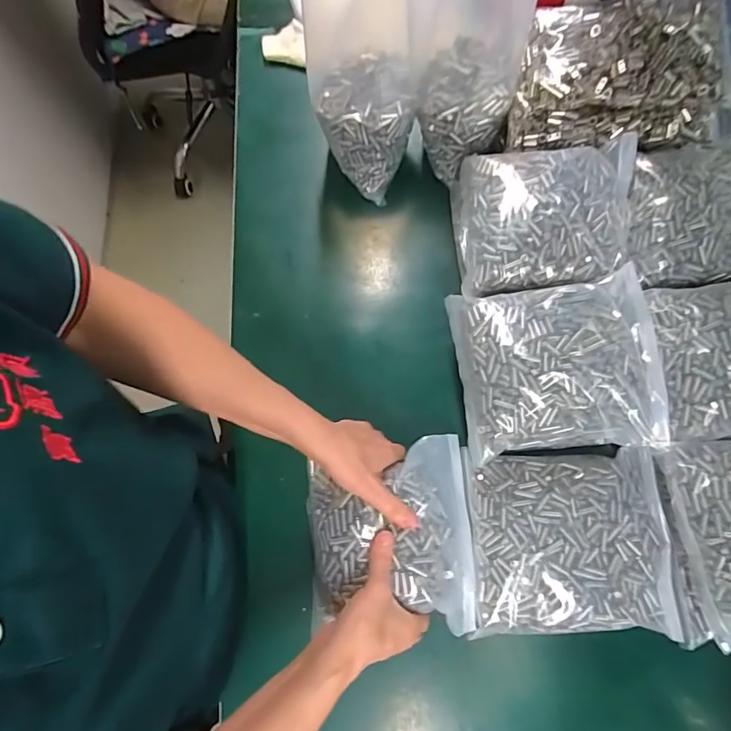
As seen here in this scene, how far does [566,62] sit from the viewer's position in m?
0.507

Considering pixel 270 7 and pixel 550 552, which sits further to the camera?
pixel 270 7

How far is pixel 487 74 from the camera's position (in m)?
0.550

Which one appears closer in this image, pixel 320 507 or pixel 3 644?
pixel 3 644

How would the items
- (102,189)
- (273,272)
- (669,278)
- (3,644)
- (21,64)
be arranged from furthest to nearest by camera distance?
(102,189)
(21,64)
(273,272)
(669,278)
(3,644)

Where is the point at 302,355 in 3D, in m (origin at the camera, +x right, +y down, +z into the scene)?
(-0.073, -0.010, 0.551)

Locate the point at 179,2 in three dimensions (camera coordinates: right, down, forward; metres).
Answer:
(-0.430, -0.841, 1.153)

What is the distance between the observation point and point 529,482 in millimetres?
451

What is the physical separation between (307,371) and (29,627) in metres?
0.401

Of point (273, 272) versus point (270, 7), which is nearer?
point (273, 272)

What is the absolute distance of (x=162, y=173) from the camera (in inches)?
61.37

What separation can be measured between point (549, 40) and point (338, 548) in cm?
58.4

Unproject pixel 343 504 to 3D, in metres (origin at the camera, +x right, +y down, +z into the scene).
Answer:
(-0.019, 0.132, 0.420)

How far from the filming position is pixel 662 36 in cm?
49.1

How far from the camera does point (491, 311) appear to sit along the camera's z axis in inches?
18.35

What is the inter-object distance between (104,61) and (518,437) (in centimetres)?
140.0

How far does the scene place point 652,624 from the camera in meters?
0.411

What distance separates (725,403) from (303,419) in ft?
1.257

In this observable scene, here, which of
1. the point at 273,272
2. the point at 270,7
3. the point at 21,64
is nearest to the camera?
the point at 273,272

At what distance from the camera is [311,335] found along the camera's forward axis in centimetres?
56.1

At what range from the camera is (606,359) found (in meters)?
0.436

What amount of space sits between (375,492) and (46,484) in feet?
0.886

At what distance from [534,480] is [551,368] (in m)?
0.116
